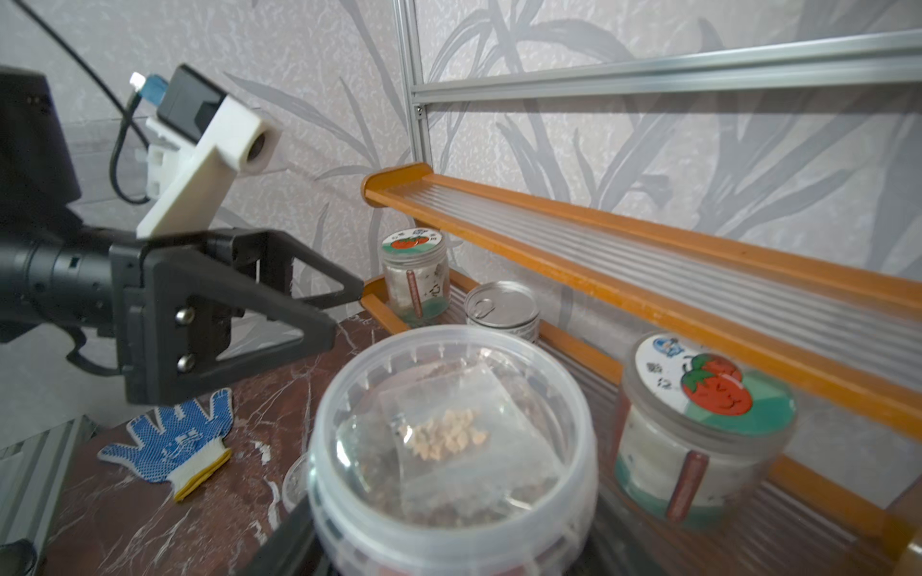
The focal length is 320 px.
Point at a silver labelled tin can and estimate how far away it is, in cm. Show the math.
Location: (501, 305)
Opposite edges: (466, 296), (538, 316)
Size in pixels = √((538 - 466)² + (316 - 296)²) = 75 px
Physical size ≈ 7.6 cm
Distance = focal length · physical size / size in pixels = 320 · 7.6 / 75 = 32.4 cm
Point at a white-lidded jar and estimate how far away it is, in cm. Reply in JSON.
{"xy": [706, 416], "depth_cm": 17.1}
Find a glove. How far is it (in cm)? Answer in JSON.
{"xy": [177, 450], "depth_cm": 46.8}
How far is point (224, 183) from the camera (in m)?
0.198
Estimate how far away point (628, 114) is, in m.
0.405
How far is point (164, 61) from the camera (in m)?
0.483
